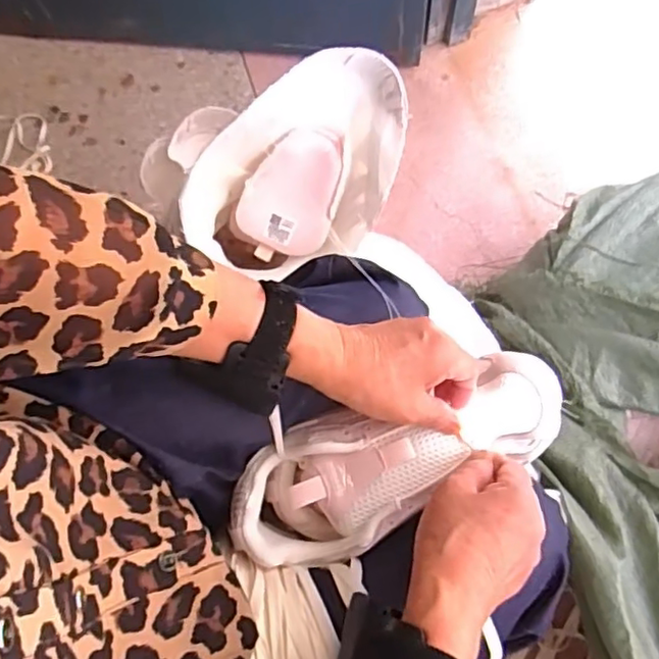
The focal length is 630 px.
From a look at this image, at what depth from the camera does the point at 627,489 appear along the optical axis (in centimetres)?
64.5

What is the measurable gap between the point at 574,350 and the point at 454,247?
280 millimetres

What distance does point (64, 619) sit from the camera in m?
0.27

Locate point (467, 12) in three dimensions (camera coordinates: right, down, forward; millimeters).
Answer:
(217, -498, 994)

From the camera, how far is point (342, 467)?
1.444 ft

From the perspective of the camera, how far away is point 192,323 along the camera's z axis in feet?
1.08

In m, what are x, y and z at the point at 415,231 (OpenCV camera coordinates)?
(0.129, -0.148, 0.947)

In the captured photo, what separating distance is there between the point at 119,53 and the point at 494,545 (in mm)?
1040

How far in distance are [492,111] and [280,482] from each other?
2.528ft

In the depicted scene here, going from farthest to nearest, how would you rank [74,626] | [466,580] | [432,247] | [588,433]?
[432,247]
[588,433]
[466,580]
[74,626]

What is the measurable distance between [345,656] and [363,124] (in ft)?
1.34

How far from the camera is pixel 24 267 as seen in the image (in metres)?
0.28

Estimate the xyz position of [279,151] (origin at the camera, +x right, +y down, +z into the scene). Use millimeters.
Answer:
(-45, -157, 559)

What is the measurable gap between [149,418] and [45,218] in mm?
186

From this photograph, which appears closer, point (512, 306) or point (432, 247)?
point (512, 306)

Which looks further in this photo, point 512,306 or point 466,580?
point 512,306

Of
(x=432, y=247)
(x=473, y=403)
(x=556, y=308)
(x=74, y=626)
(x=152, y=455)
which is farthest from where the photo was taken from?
(x=432, y=247)

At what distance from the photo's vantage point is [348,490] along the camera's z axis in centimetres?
43.4

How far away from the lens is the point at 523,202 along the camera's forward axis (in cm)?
96.8

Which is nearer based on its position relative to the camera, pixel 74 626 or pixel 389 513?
pixel 74 626

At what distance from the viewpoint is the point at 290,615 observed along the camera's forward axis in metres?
0.40

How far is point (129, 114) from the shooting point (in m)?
1.08

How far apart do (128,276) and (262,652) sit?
0.814 feet
